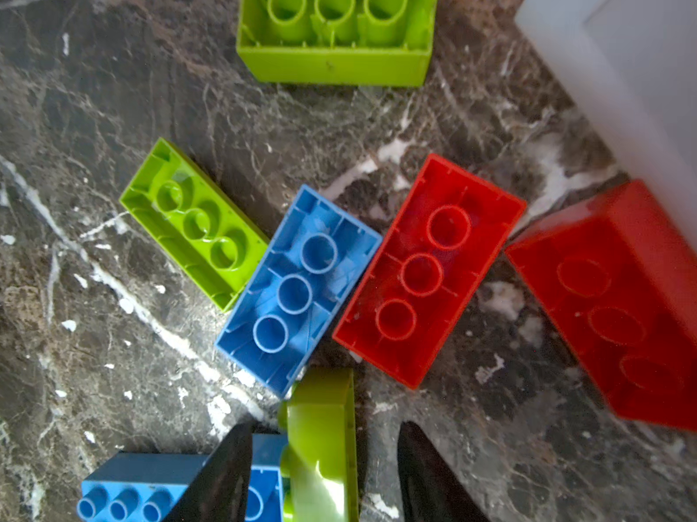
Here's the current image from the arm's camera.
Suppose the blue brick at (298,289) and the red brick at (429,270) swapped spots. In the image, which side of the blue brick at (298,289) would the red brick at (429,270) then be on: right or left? left
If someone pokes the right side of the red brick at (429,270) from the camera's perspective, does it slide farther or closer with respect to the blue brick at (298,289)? closer
